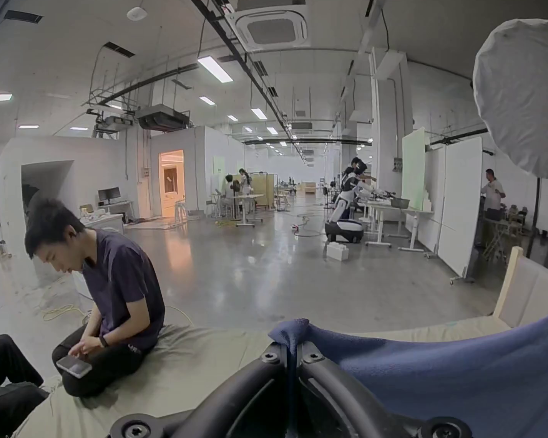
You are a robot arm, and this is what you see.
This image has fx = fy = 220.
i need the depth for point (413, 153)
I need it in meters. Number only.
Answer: 3.42
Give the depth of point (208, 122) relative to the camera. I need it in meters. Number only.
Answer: 7.14
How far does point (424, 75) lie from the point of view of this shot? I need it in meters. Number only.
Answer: 4.72
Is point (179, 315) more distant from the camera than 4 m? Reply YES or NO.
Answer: NO.
